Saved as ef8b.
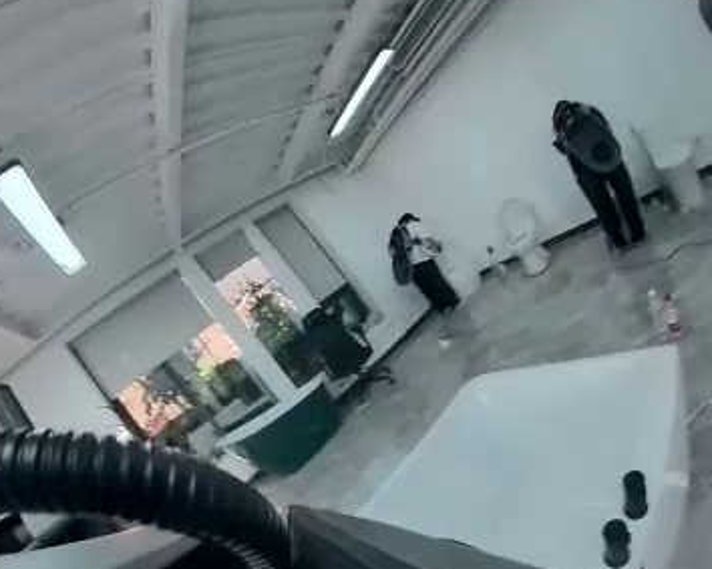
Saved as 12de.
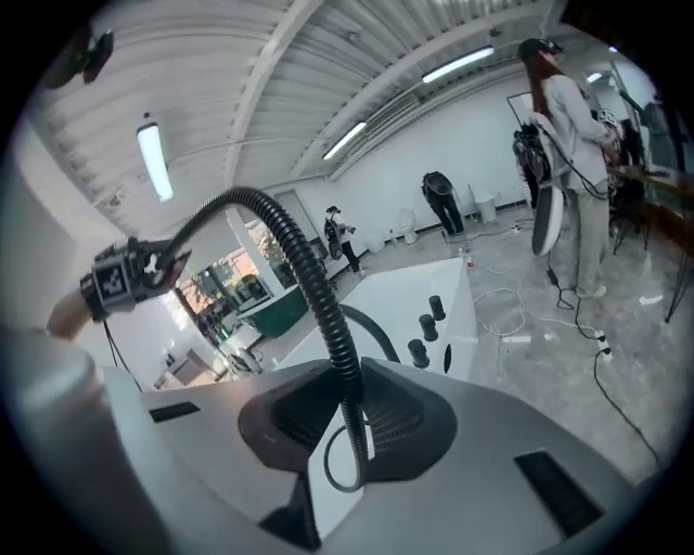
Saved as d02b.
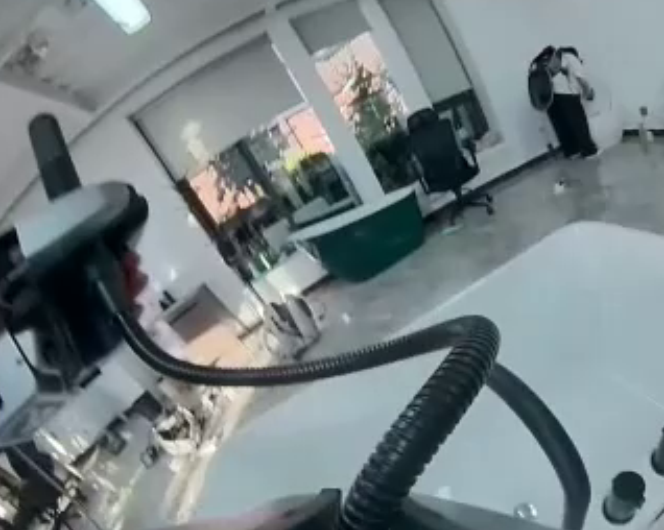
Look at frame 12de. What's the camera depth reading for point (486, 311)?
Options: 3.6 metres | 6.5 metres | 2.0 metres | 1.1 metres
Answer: 1.1 metres
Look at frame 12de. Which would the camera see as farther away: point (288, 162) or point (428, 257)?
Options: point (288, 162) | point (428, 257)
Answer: point (288, 162)
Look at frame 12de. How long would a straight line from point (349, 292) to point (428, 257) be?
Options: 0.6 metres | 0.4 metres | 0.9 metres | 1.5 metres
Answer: 1.5 metres
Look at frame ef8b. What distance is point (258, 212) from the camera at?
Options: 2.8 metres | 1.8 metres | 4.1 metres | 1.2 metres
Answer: 4.1 metres
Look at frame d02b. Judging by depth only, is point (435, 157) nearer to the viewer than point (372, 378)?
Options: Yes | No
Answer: No
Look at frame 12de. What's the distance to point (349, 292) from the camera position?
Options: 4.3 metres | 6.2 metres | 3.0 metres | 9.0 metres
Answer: 3.0 metres
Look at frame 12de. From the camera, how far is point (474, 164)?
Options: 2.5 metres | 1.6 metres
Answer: 2.5 metres
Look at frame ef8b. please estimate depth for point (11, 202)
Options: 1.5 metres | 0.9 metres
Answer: 0.9 metres
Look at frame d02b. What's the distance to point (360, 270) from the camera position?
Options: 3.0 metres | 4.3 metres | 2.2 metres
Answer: 3.0 metres
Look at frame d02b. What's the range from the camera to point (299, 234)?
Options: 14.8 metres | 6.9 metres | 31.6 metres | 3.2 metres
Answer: 3.2 metres
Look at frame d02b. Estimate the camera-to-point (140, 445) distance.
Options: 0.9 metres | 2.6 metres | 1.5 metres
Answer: 2.6 metres
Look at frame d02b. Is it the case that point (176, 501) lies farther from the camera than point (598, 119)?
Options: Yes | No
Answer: No
